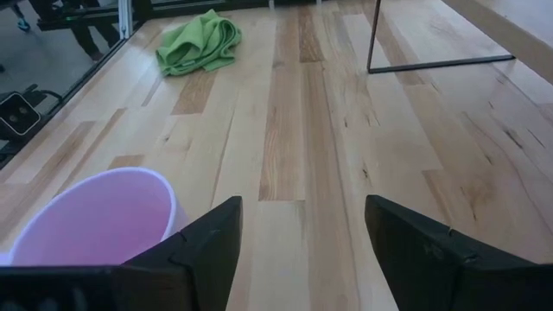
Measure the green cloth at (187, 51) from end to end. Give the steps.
True span ≈ 14.5 cm
Opposite edges: (159, 65), (238, 28)
Span in pixels = √((238 − 159)² + (65 − 28)²) = 87 px
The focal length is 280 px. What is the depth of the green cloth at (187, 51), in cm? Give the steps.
Depth = focal length × true span ÷ span in pixels = 280 × 14.5 ÷ 87 = 46.7 cm
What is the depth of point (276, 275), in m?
0.215
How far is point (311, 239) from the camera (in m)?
0.233
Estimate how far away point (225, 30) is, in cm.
46.7
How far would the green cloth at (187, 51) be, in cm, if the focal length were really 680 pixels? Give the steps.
Depth = focal length × true span ÷ span in pixels = 680 × 14.5 ÷ 87 = 113.3 cm
